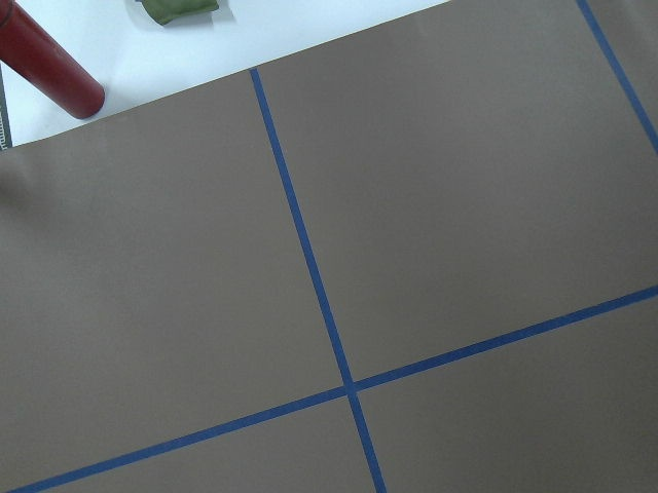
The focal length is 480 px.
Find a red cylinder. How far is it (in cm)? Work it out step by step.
Location: (28, 50)
Endpoints: (26, 78), (58, 45)
Size in pixels = sqrt((58 - 26)^2 + (78 - 45)^2) = 46 px
Physical size: about 6.0 cm
Distance from the camera = focal length * physical size / size in pixels = 480 * 6.0 / 46 = 62.6 cm
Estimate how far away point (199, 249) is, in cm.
54.9
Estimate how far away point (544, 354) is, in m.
0.488
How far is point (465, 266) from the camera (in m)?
0.515
